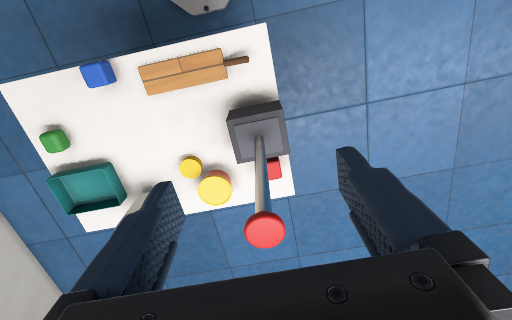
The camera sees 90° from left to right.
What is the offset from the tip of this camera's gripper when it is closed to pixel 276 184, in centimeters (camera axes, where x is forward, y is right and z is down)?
(65.7, 6.4, 6.2)

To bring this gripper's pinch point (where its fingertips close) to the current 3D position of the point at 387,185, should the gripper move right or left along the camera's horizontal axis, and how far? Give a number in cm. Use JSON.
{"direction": "right", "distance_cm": 5.2}

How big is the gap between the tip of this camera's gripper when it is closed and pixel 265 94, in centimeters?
57.3

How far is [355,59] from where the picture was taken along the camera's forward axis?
127.7 cm

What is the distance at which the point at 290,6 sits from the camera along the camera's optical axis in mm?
1179

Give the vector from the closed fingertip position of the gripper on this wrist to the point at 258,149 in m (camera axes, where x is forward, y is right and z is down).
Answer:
(0.387, 0.005, -0.037)

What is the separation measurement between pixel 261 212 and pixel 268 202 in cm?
5.0

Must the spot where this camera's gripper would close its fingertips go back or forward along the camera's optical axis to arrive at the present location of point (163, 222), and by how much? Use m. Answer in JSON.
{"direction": "back", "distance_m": 0.022}

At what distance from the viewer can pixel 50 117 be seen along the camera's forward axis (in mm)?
713

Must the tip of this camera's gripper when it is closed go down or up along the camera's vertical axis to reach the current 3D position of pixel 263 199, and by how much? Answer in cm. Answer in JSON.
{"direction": "down", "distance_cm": 4.2}

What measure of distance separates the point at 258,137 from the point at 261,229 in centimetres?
32.0

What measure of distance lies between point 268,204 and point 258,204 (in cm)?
1.4

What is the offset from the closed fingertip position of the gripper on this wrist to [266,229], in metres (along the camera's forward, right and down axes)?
(0.165, 0.013, 0.071)

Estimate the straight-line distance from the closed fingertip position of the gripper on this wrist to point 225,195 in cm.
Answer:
61.6

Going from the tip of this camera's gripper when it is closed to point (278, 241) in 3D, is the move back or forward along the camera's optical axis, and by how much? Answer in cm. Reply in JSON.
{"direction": "forward", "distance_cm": 17.3}

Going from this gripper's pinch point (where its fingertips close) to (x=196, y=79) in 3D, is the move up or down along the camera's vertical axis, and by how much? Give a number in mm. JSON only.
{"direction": "up", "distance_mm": 222}

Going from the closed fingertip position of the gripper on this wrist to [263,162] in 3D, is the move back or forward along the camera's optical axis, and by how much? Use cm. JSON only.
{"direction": "forward", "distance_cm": 33.1}

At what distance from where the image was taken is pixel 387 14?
119.6cm

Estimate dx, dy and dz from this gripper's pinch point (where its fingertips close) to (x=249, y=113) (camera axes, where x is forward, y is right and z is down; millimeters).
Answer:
(478, -16, -129)

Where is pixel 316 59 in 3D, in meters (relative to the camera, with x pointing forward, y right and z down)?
(1.275, 0.299, -0.496)
